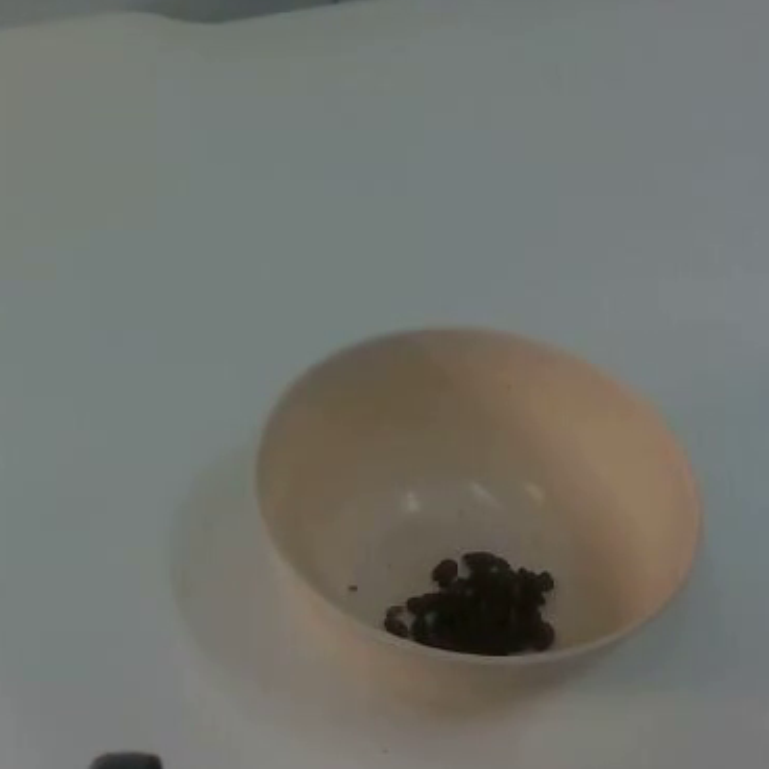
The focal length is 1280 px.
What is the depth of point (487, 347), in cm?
46.5
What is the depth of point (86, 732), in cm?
44.3
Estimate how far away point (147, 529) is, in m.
0.50
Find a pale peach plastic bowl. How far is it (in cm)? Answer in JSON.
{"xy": [425, 448], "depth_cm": 49.8}
